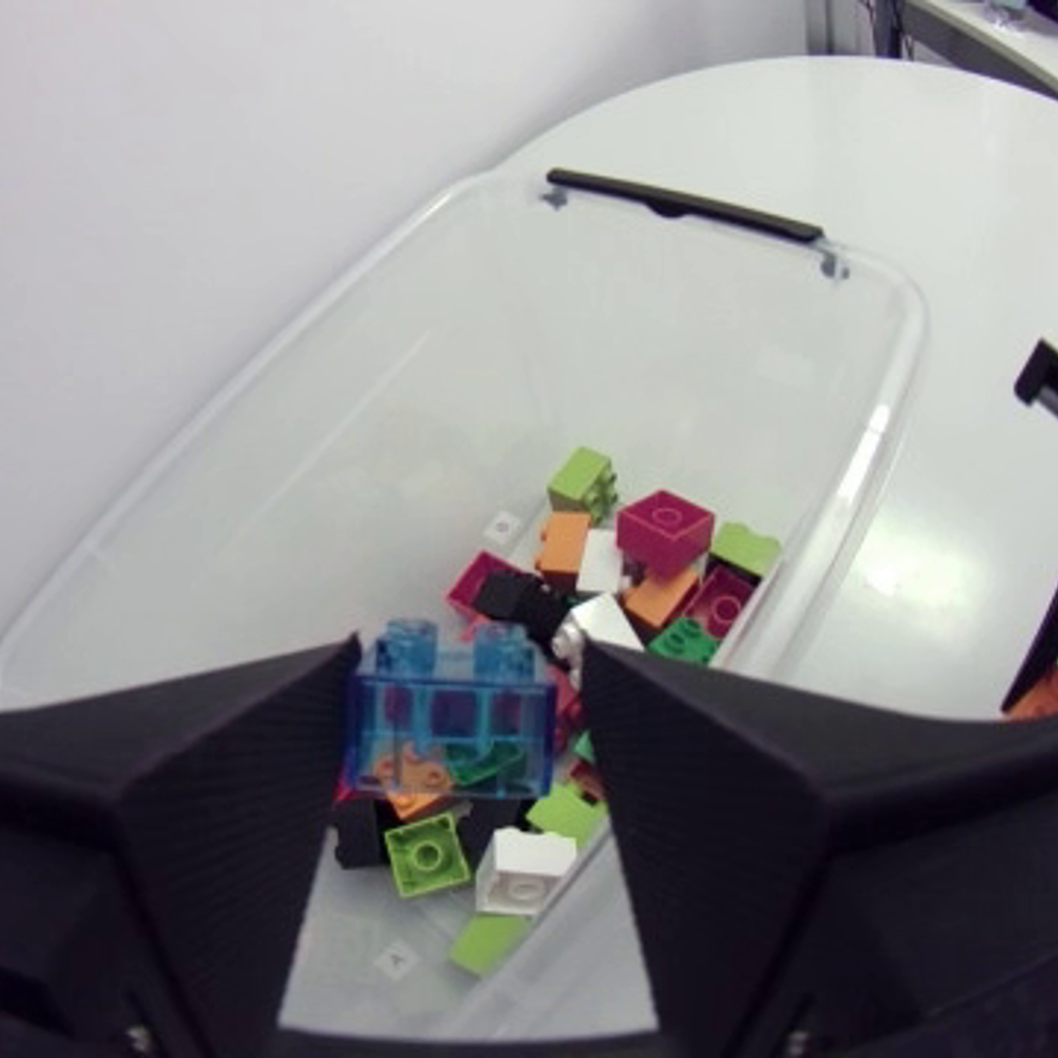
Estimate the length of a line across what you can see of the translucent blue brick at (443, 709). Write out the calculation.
True size ≈ 3.0 cm
Edges: (358, 704), (557, 717)
Size in pixels = sqrt((557 - 358)^2 + (717 - 704)^2) = 199 px
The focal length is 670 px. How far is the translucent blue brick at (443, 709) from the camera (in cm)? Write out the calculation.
Depth = focal length * true size / size in pixels = 670 * 3.0 / 199 = 10.1 cm
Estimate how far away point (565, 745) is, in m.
0.263
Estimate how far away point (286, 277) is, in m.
0.518
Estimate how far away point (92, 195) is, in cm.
37.1
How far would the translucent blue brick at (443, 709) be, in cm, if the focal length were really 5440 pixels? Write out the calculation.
Depth = focal length * true size / size in pixels = 5440 * 3.0 / 199 = 82.0 cm
